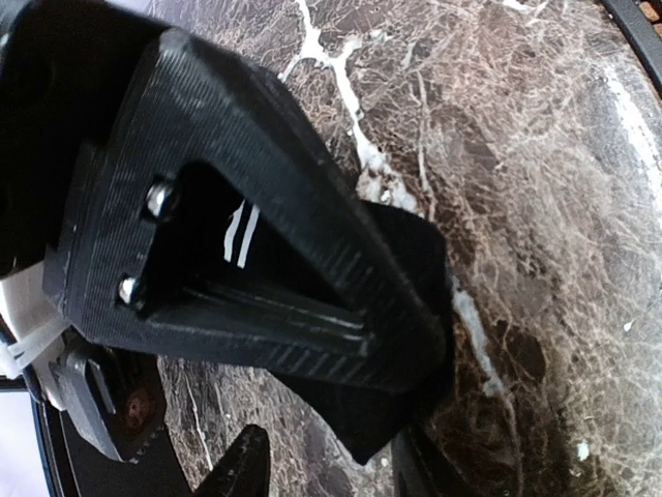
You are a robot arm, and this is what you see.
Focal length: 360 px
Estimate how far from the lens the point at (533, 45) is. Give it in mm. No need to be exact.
about 81 mm

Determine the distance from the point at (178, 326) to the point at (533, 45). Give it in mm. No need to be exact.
about 121 mm

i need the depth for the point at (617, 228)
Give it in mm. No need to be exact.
about 66 mm

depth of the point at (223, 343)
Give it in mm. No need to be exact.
about 68 mm

